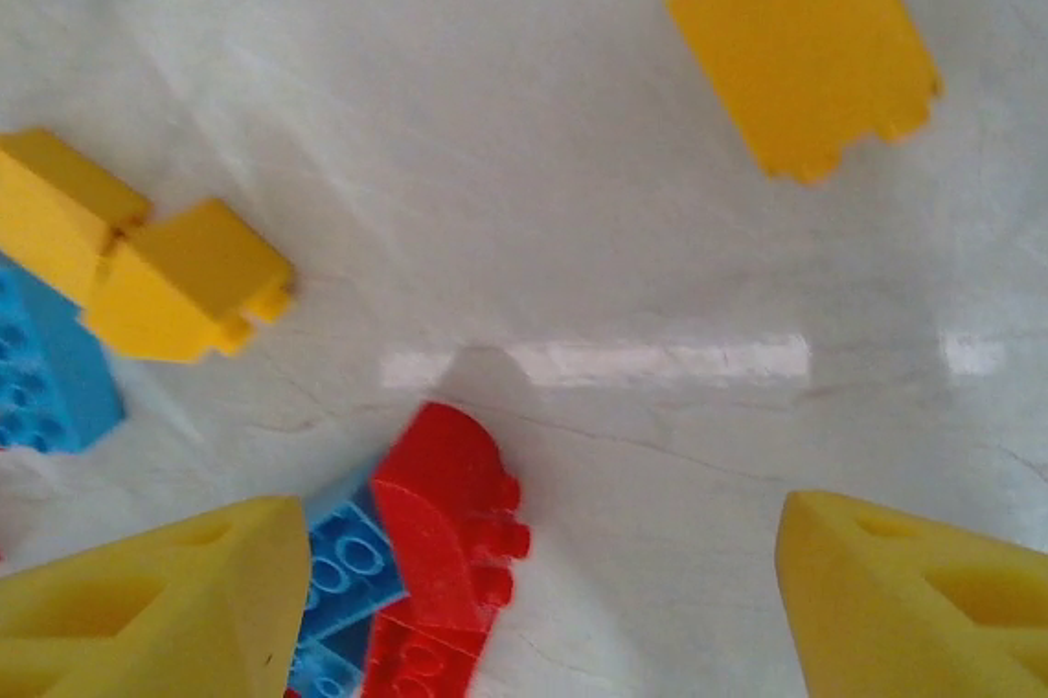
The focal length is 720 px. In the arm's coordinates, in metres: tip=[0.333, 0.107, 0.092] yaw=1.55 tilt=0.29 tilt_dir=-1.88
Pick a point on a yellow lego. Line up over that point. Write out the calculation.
Yellow lego: at (800, 32)
Spot straight below the gripper: (632, 290)
Gap right in the image ~ 0.029 m
Gap up in the image ~ 0.058 m
Image right, in the arm's axes = (cos(yaw), sin(yaw)) = (cos(1.55), sin(1.55)) = (0.021, 1.000)
Image up, in the arm's axes = (-sin(yaw), cos(yaw)) = (-1.000, 0.021)
Move = gap right * image right + gap up * image up = 0.029 * (0.021, 1.000) + 0.058 * (-1.000, 0.021) = (-0.057, 0.030) m
New position = tip + move = (0.333, 0.107) + (-0.057, 0.030) = (0.276, 0.137) m
Distance to move = sqrt((-0.057)**2 + 0.030**2) = 0.064 m
Lined up before the move (within 0.02 m)? 0.064 >= 0.02, so no
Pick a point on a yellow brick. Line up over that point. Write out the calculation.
Yellow brick: at (52, 210)
Spot straight below the gripper: (632, 290)
Gap right in the image ~ -0.146 m
Gap up in the image ~ 0.013 m
Image right, in the arm's axes = (cos(yaw), sin(yaw)) = (cos(1.55), sin(1.55)) = (0.021, 1.000)
Image up, in the arm's axes = (-sin(yaw), cos(yaw)) = (-1.000, 0.021)
Move = gap right * image right + gap up * image up = -0.146 * (0.021, 1.000) + 0.013 * (-1.000, 0.021) = (-0.016, -0.146) m
New position = tip + move = (0.333, 0.107) + (-0.016, -0.146) = (0.317, -0.039) m
Distance to move = sqrt((-0.016)**2 + (-0.146)**2) = 0.147 m
Lined up before the move (within 0.02 m)? 0.147 >= 0.02, so no
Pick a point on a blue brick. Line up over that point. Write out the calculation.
Blue brick: at (41, 371)
Spot straight below the gripper: (632, 290)
Gap right in the image ~ -0.166 m
Gap up in the image ~ -0.037 m
Image right, in the arm's axes = (cos(yaw), sin(yaw)) = (cos(1.55), sin(1.55)) = (0.021, 1.000)
Image up, in the arm's axes = (-sin(yaw), cos(yaw)) = (-1.000, 0.021)
Move = gap right * image right + gap up * image up = -0.166 * (0.021, 1.000) + (-0.037) * (-1.000, 0.021) = (0.034, -0.167) m
New position = tip + move = (0.333, 0.107) + (0.034, -0.167) = (0.367, -0.060) m
Distance to move = sqrt(0.034**2 + (-0.167)**2) = 0.170 m
Lined up before the move (within 0.02 m)? 0.170 >= 0.02, so no
